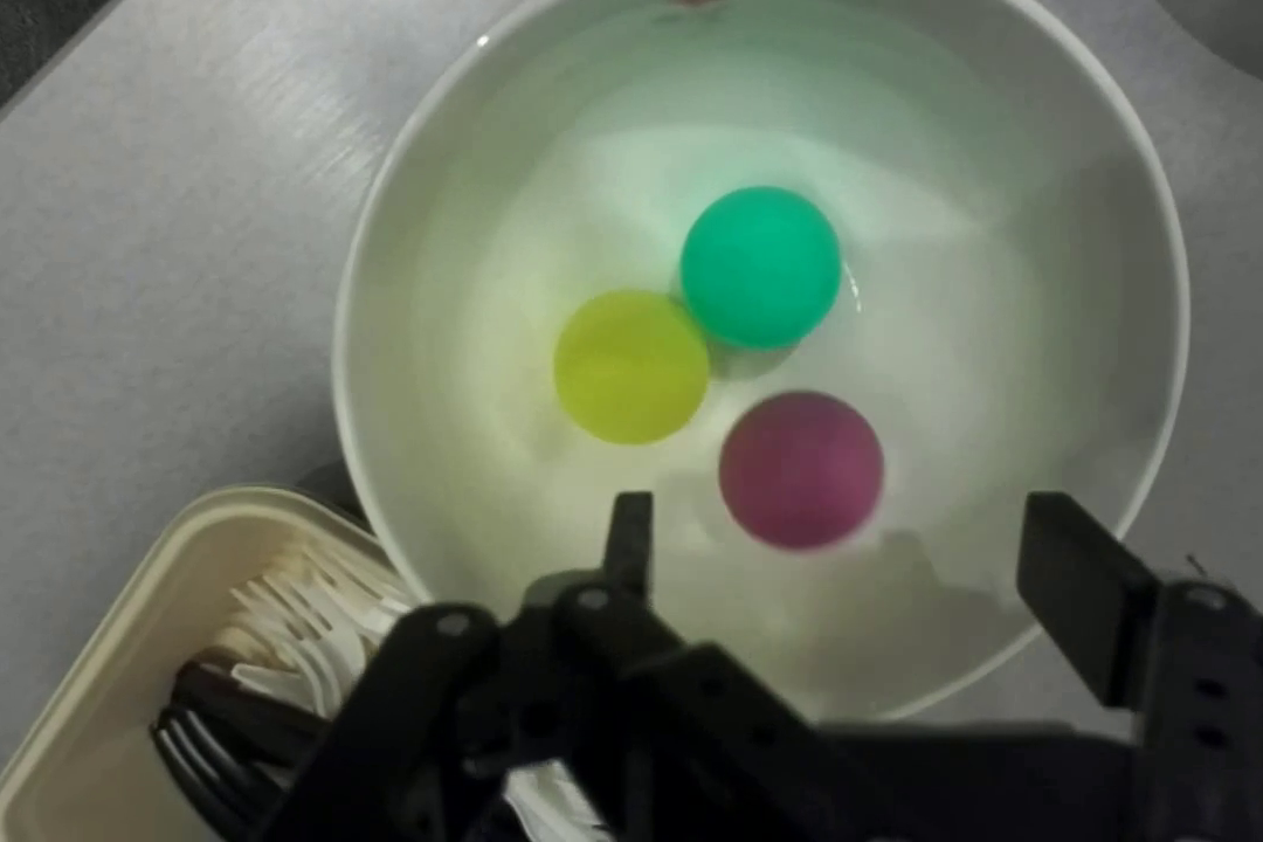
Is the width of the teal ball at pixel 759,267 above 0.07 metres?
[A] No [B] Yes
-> A
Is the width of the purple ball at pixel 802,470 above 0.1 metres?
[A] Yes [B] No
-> B
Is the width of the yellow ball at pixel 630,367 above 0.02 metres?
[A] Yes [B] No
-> A
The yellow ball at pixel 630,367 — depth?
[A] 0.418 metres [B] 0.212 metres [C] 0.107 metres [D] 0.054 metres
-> B
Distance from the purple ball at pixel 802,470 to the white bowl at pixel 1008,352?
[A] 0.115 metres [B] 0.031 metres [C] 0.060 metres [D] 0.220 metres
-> C
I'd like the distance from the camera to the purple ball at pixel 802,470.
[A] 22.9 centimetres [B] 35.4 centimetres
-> A
